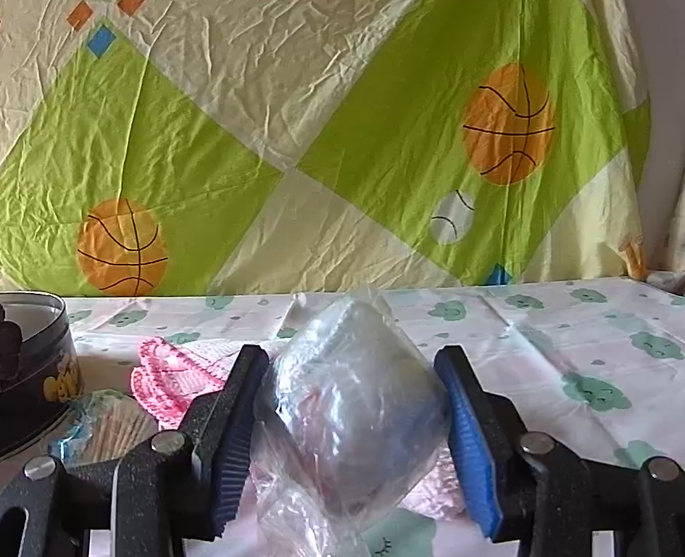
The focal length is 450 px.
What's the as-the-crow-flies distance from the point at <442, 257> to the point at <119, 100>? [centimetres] 48.8
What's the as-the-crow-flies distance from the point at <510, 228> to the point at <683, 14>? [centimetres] 51.3
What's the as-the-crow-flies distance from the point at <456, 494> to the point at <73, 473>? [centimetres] 15.8
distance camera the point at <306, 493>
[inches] 3.7
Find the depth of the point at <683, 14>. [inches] 19.0
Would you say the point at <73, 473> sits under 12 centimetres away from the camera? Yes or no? Yes
